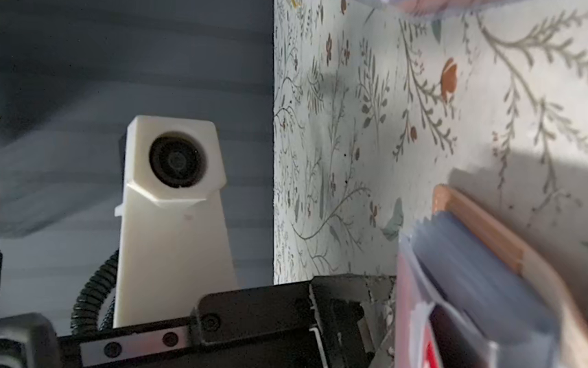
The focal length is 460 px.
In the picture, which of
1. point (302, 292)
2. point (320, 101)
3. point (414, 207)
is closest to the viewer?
point (414, 207)

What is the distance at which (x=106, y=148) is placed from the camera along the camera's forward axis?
64.2cm

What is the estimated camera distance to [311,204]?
14.84 inches

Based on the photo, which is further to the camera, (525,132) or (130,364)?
(130,364)

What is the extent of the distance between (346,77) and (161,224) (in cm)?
12.7

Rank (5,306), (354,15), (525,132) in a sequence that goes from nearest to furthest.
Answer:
(525,132), (354,15), (5,306)

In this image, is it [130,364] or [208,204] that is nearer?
[130,364]

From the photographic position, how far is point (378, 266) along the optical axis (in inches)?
8.36

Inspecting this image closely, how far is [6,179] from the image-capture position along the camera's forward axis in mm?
637

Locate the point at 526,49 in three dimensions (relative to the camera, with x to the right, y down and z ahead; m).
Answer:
(0.055, -0.030, 0.105)

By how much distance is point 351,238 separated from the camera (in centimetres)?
26.1

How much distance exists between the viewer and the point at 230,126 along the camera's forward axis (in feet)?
2.142

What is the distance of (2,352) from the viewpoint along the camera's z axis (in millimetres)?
140

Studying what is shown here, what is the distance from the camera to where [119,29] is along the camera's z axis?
62.0 centimetres

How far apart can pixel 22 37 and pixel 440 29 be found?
22.33 inches

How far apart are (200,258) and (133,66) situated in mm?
462

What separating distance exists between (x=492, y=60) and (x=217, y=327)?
0.462ft

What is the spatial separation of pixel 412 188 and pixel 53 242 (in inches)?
23.08

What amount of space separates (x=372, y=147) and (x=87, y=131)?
0.492 m

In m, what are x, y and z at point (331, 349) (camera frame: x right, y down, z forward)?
(0.016, 0.068, 0.198)

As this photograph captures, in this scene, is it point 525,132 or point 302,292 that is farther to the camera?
point 302,292

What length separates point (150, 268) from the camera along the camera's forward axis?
206 millimetres

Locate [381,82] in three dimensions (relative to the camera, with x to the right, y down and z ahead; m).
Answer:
(0.040, -0.042, 0.212)
